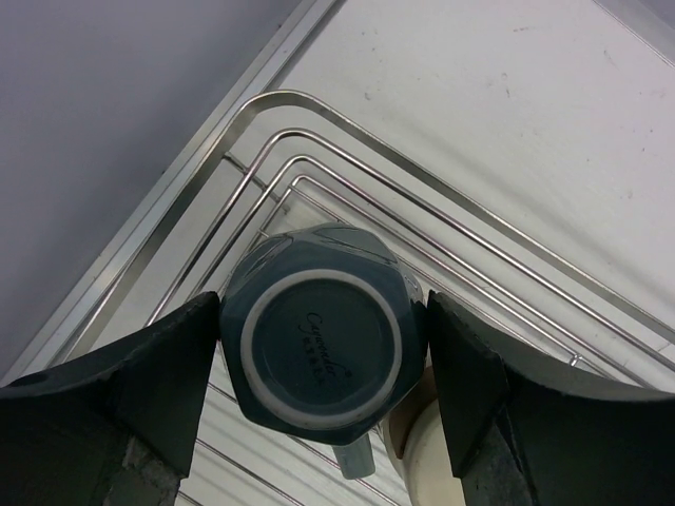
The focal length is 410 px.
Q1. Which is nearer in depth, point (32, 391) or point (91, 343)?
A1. point (32, 391)

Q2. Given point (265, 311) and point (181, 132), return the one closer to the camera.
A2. point (265, 311)

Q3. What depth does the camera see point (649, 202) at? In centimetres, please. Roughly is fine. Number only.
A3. 27

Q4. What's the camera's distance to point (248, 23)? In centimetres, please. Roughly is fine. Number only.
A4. 26

